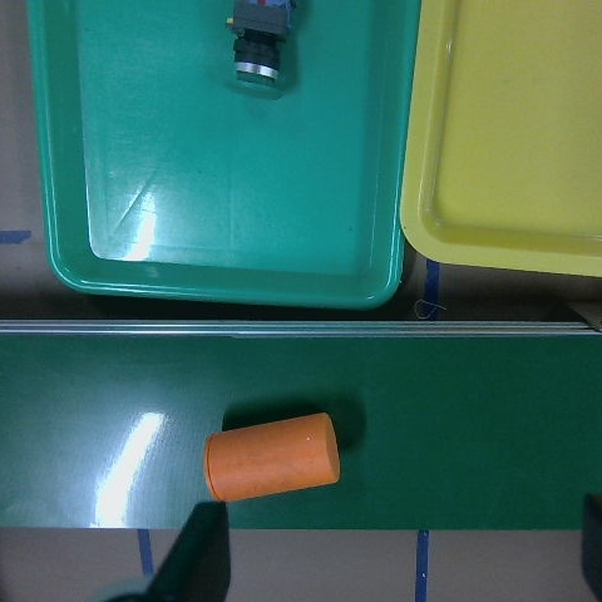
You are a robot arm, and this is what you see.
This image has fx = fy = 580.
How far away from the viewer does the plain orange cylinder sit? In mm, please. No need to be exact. 370
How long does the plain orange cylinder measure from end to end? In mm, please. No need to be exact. 85
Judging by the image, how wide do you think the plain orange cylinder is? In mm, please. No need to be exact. 44
